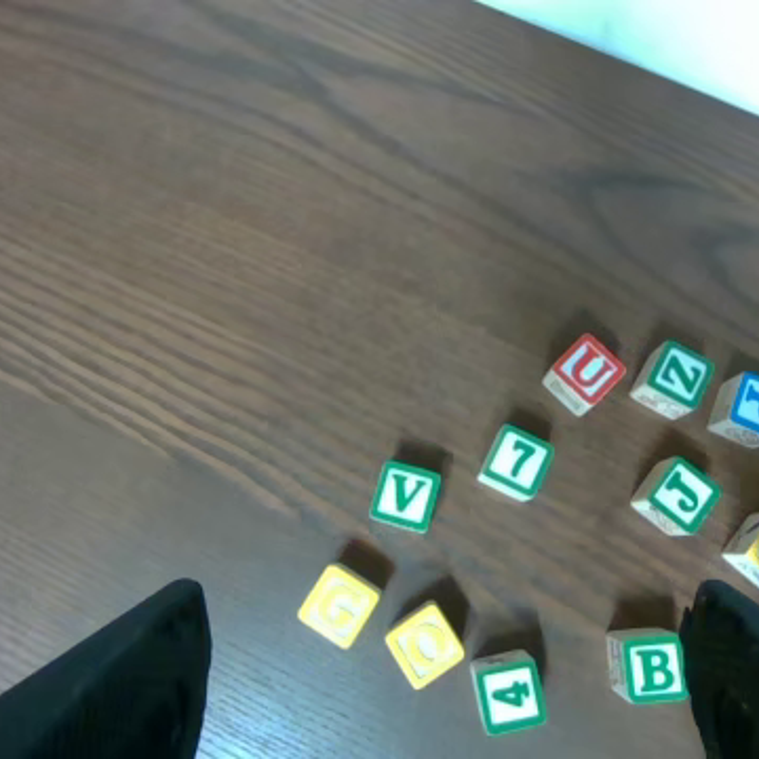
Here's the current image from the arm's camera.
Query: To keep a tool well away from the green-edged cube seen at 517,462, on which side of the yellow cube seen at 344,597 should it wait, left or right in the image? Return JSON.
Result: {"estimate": "left"}
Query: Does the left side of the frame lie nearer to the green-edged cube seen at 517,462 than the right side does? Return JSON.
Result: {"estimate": "no"}
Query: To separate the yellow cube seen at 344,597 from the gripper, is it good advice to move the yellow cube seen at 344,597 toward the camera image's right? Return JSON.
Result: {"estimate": "no"}
